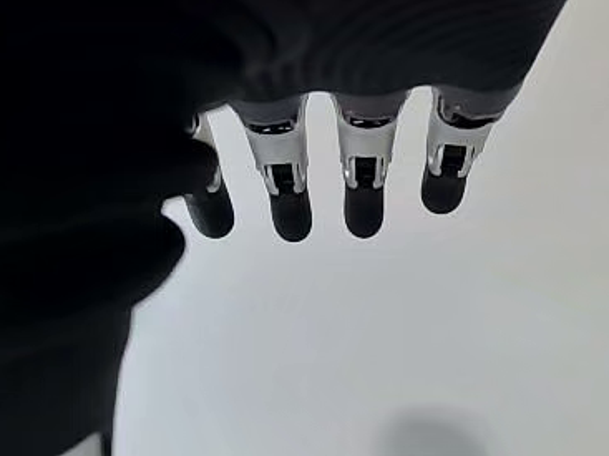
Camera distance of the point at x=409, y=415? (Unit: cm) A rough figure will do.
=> 36cm
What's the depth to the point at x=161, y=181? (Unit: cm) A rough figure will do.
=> 6cm
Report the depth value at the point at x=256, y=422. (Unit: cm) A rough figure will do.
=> 38cm
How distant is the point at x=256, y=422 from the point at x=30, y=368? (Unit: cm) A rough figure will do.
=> 34cm
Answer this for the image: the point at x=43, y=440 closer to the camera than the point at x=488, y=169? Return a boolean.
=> true
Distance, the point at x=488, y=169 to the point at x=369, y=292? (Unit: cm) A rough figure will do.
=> 11cm
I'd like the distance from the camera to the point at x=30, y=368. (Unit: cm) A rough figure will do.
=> 6cm
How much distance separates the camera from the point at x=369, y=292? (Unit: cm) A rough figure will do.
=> 36cm
